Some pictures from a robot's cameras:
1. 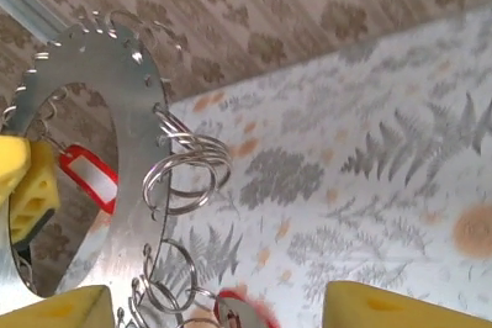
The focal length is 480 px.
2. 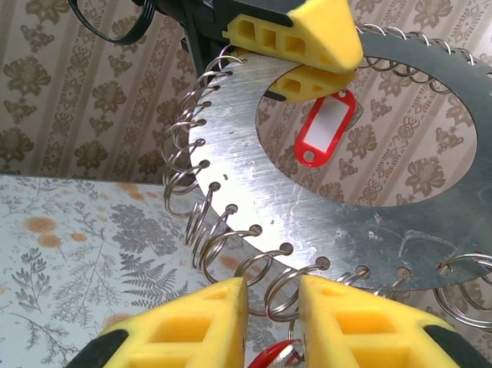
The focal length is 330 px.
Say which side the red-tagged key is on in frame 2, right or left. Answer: right
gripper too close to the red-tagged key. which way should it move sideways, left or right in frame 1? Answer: right
